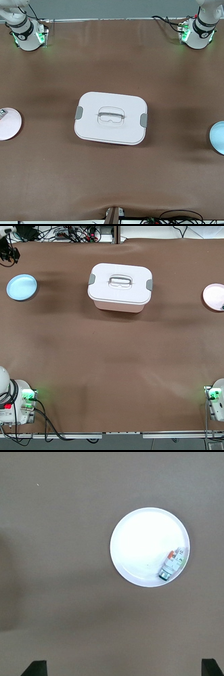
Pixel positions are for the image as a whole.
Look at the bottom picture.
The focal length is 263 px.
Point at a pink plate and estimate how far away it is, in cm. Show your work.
Pixel: (141, 541)
Endpoints: (110, 547), (190, 547)
Span in the image = 190 - 110 = 80 px
True span ≈ 18.8 cm
Distance from the camera = focal length × true span / span in the image = 263 × 18.8 / 80 = 61.8 cm
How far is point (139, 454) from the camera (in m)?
0.59
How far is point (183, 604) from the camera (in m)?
0.65
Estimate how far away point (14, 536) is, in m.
0.63
